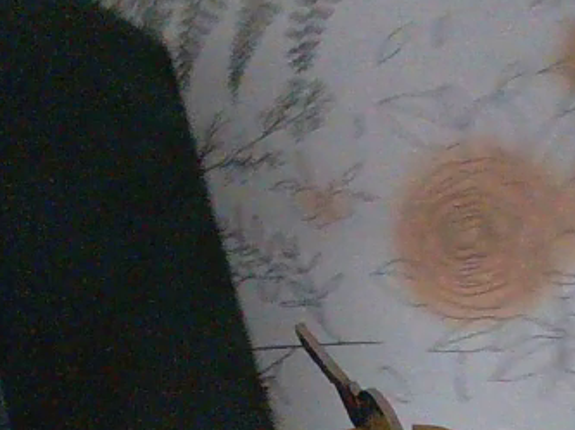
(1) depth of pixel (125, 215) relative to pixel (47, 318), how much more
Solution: Approximately 3.3cm
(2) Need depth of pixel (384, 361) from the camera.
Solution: Approximately 17.4cm
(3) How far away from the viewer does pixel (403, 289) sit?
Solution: Approximately 17.4cm
